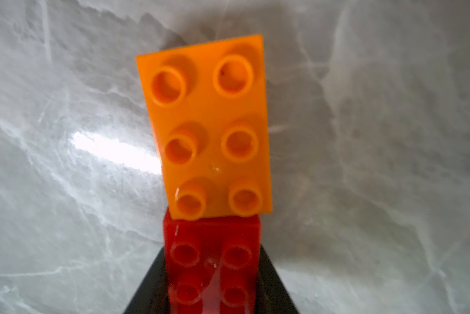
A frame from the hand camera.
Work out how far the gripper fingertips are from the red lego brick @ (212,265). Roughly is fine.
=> 2 centimeters
